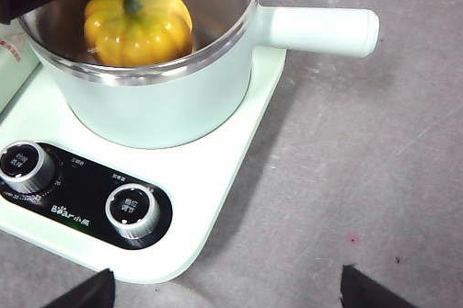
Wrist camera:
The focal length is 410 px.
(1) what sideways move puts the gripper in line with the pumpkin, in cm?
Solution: 6.3 cm to the left
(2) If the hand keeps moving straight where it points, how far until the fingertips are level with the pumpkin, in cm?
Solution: ~21.9 cm
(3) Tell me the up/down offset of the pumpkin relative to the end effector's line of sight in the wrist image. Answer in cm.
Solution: 7.0 cm up
